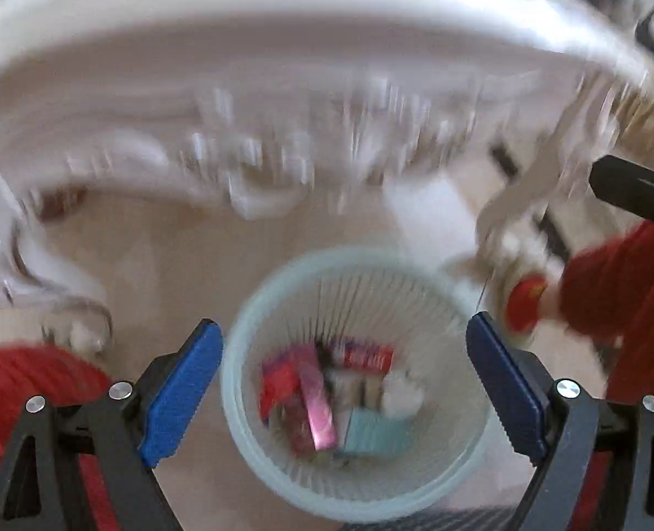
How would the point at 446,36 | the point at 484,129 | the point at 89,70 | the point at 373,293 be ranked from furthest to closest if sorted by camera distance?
the point at 373,293
the point at 484,129
the point at 446,36
the point at 89,70

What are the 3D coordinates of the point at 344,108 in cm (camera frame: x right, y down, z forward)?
(1.1, -10.3, 20.6)

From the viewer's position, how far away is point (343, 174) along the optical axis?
26.2 centimetres

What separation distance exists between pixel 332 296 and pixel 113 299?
1.297 feet

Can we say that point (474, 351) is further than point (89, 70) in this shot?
No

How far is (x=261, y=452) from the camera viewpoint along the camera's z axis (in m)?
0.24

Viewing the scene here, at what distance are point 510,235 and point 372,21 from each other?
550 mm

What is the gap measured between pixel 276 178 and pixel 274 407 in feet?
0.74

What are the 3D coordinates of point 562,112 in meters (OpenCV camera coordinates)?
(0.286, -0.180, 0.305)

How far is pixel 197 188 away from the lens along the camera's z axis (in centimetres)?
24.3

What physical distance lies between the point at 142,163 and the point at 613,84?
0.49 metres

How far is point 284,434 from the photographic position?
1.073 feet

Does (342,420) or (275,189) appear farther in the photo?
(342,420)

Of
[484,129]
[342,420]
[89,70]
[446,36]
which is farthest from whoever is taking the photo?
[342,420]

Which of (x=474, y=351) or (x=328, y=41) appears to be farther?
(x=328, y=41)

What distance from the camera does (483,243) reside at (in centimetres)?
56.4

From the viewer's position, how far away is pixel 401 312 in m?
0.38

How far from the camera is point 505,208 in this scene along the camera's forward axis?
1.602 ft

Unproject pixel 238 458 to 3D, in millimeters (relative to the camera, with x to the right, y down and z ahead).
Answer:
(-128, 280, 416)

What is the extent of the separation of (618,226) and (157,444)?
3.601 ft

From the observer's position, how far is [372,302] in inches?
15.04

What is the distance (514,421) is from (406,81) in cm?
20.9

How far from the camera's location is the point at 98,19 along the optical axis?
9.6cm
